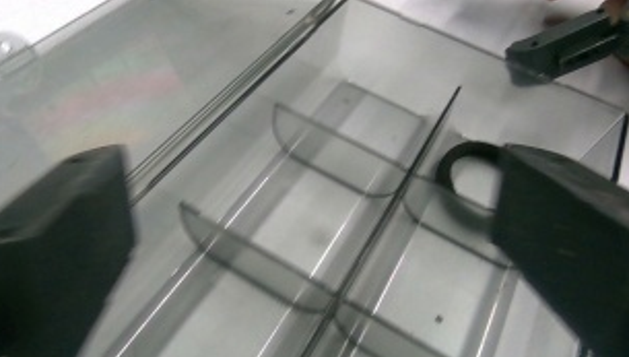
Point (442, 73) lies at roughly 8 in from the camera.
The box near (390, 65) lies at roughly 8 in from the camera.
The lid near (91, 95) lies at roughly 8 in from the camera.
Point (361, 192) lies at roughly 7 in from the camera.
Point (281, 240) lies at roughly 7 in from the camera.
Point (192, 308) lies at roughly 6 in from the camera.
